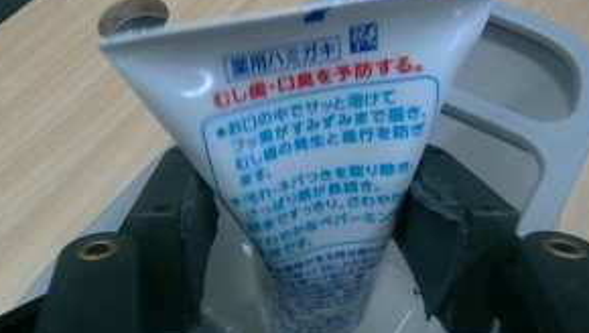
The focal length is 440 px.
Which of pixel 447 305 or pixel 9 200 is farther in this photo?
pixel 9 200

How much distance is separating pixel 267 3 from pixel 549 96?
8.77 inches

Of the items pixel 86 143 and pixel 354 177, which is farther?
pixel 86 143

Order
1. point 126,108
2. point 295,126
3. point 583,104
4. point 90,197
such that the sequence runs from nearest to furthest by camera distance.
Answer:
point 295,126 < point 583,104 < point 90,197 < point 126,108

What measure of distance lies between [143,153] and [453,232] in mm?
199

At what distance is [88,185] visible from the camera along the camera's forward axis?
0.761 ft

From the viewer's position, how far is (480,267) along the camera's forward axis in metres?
0.079

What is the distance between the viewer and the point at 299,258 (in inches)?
3.66

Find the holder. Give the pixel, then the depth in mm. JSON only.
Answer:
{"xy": [553, 130], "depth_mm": 107}

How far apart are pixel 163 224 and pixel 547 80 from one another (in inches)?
4.32

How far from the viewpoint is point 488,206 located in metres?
0.078

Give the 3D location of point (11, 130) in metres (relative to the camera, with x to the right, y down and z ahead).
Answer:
(-0.169, -0.021, 0.253)

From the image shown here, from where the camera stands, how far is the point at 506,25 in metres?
0.125

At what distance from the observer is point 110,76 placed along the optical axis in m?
0.275

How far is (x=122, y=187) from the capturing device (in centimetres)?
23.1

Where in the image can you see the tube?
[317, 141]

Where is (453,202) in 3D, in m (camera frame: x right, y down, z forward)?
(0.029, 0.007, 0.082)

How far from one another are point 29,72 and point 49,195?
0.101 meters

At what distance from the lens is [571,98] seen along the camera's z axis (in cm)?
11.6
